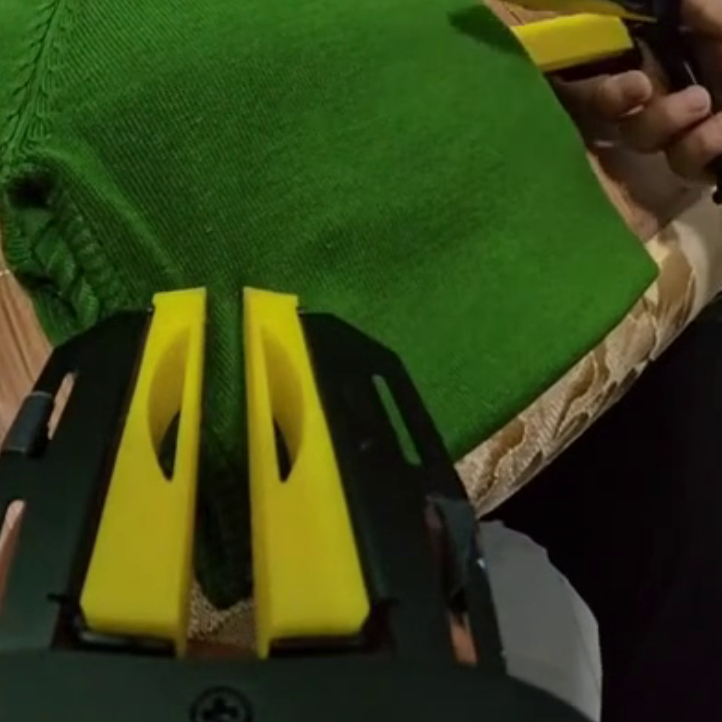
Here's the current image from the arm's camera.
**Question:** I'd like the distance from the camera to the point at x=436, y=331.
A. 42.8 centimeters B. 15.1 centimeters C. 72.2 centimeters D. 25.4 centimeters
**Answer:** D

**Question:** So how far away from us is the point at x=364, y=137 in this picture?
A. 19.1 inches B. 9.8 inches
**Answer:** B

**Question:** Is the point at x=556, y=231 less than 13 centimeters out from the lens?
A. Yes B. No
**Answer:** B

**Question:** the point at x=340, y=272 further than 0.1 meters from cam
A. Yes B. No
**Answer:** A

